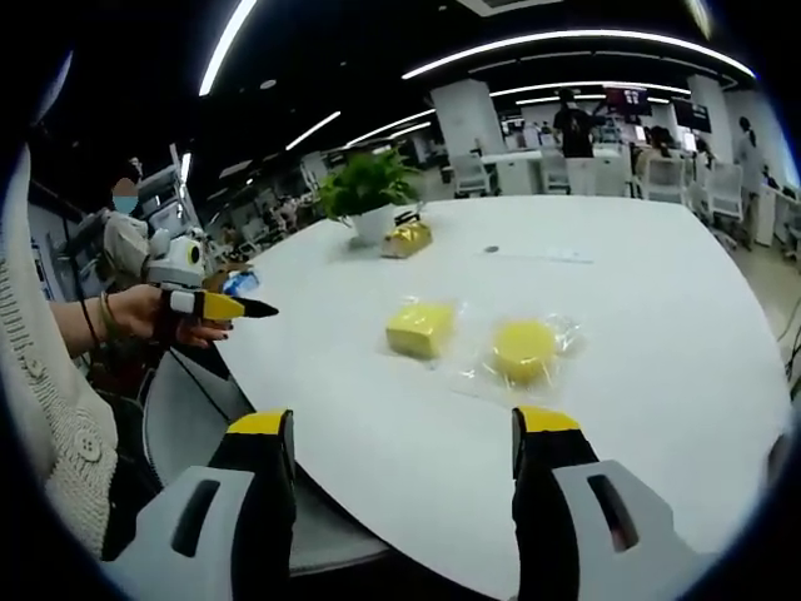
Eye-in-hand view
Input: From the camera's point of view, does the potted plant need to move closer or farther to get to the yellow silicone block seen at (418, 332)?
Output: closer
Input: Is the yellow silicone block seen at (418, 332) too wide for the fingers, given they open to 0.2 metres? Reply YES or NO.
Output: NO
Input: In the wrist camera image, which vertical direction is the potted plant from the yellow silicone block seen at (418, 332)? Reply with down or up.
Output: up
